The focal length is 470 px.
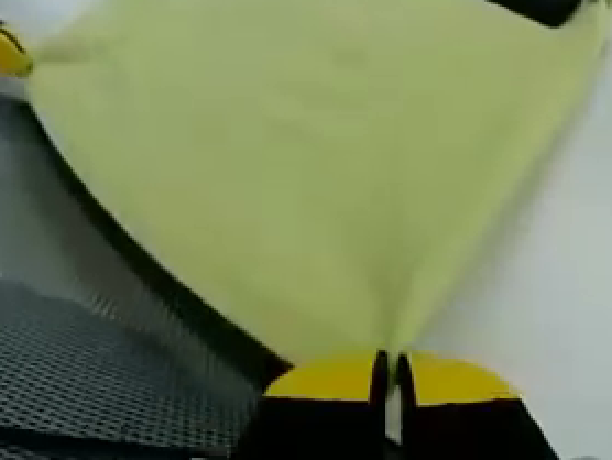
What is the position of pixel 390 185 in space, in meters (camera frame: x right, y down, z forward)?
(0.032, -0.017, 0.174)

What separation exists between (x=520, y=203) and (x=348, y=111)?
83mm

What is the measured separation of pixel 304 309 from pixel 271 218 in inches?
1.64

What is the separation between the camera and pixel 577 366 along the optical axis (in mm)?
137

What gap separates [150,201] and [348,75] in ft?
0.358

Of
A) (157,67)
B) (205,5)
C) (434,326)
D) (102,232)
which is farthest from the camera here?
(205,5)

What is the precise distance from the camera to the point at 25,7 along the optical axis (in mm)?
507

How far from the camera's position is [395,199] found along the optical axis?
171 millimetres

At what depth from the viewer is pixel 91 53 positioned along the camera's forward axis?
0.302 metres

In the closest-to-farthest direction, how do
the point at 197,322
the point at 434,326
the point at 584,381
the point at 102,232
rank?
the point at 584,381
the point at 434,326
the point at 197,322
the point at 102,232

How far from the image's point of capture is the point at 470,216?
0.163 meters

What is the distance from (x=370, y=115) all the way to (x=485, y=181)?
0.058m

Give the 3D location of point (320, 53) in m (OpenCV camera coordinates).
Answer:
(0.006, -0.088, 0.222)

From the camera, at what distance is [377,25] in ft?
0.721

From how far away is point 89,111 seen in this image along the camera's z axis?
0.263m

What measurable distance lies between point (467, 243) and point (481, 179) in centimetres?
2.6

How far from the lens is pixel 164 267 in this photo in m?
0.188

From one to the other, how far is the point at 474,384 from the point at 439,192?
0.089 meters

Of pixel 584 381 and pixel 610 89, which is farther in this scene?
pixel 610 89

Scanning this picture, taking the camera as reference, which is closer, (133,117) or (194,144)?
(194,144)

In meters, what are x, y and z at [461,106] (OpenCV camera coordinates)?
(0.065, -0.051, 0.182)

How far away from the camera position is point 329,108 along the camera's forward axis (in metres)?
0.202
